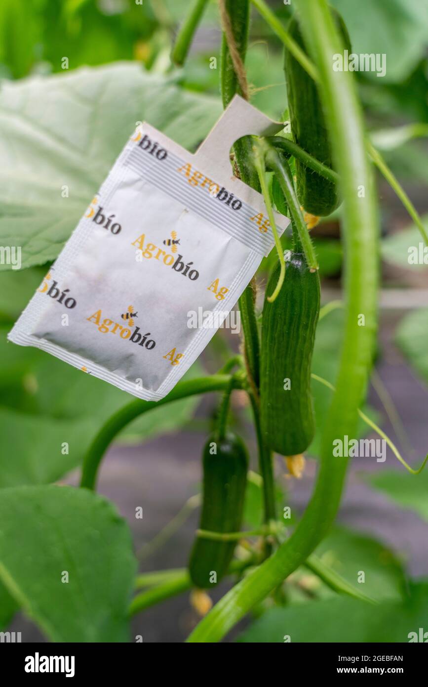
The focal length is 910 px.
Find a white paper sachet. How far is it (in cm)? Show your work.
Pixel: (154, 261)
Edges: (80, 366), (257, 110)
Size in the image = √((257 - 80)² + (366 - 110)²) = 311 px
Real size ≈ 10.0 cm
Distance from the camera = focal length × real size / size in the image = 910 × 10.0 / 311 = 29.3 cm
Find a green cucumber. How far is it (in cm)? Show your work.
Pixel: (311, 127)
Edges: (294, 18), (317, 213)
Size in the image = √((317 - 294)² + (213 - 18)²) = 196 px
Real size ≈ 6.3 cm
Distance from the camera = focal length × real size / size in the image = 910 × 6.3 / 196 = 29.2 cm
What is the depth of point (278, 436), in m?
0.323
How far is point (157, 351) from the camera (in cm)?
30.0
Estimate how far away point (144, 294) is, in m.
0.293
